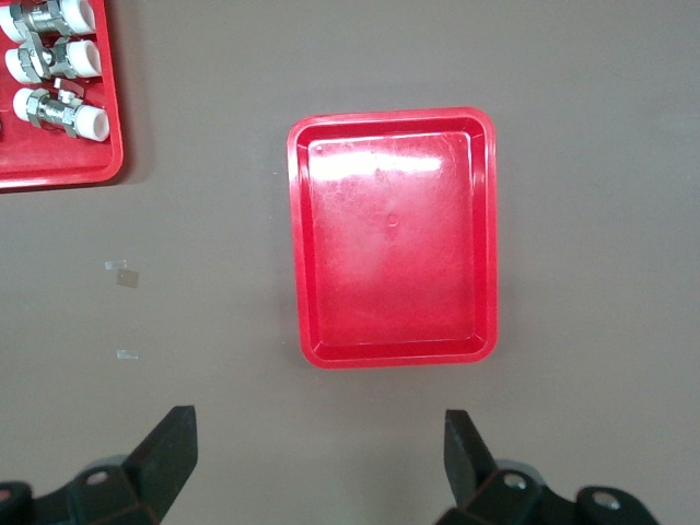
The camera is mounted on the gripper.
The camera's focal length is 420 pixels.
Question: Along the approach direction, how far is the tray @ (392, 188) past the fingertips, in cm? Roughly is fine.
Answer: 42 centimeters more.

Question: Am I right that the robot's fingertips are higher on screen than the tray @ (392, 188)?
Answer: No.

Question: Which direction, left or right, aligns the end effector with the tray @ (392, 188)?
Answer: Confirmed: right.

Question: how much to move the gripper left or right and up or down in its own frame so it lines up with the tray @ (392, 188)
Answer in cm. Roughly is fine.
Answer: It's 7 centimeters right and 11 centimeters up in the gripper's frame.

